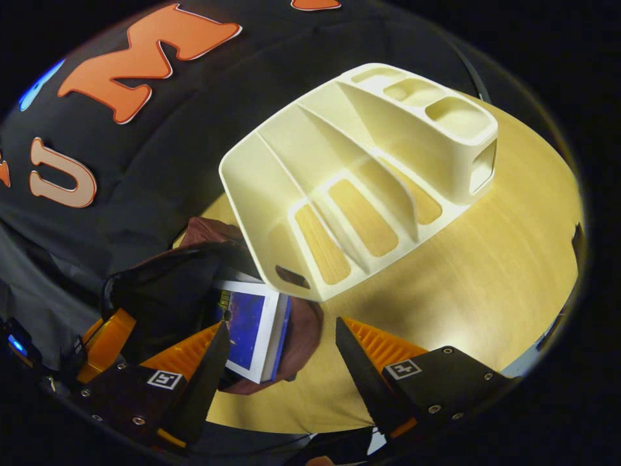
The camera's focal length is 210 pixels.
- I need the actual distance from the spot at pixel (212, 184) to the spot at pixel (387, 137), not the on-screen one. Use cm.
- roughly 47.7 cm
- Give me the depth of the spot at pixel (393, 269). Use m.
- Close to 0.283 m.
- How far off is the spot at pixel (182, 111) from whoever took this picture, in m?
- I'd estimate 0.309 m.
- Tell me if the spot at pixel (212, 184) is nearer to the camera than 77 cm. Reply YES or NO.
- YES
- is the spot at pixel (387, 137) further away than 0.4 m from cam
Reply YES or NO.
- NO
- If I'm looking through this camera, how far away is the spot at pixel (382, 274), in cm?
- It's about 28.8 cm away.
